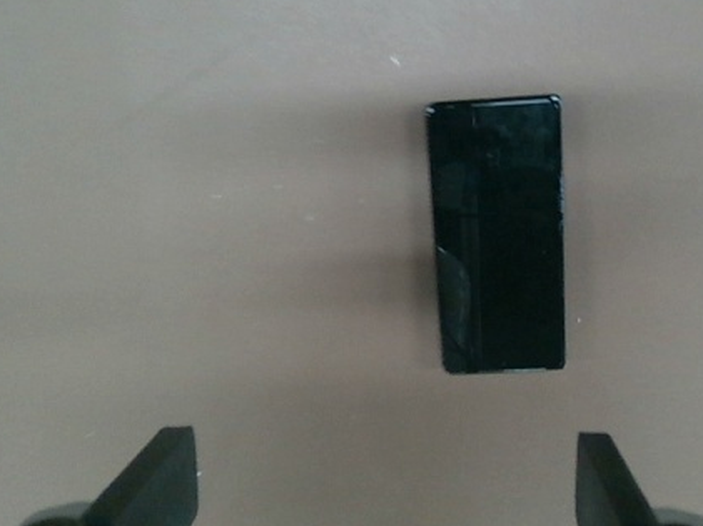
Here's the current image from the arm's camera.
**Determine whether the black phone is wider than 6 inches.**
no

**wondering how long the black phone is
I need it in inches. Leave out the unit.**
6.2

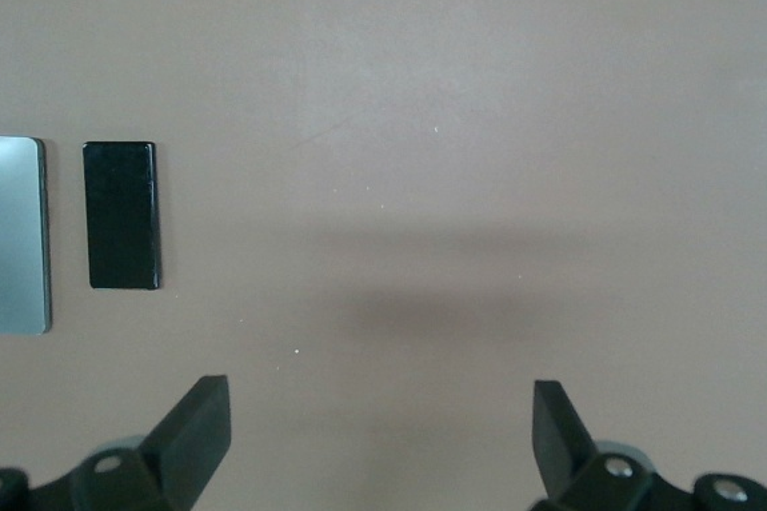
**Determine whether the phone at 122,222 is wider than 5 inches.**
no

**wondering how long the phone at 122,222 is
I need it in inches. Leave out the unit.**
6.1

